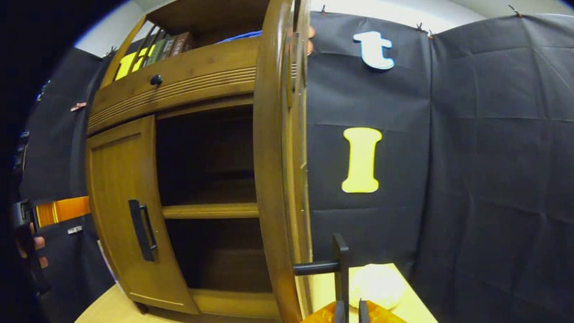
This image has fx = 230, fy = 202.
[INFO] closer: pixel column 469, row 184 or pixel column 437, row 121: pixel column 469, row 184
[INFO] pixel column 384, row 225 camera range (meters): 1.027
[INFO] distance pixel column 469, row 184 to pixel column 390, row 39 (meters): 0.955
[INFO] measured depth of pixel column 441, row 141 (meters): 0.905
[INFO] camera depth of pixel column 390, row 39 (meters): 0.984
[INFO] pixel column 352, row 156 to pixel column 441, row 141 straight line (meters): 0.458
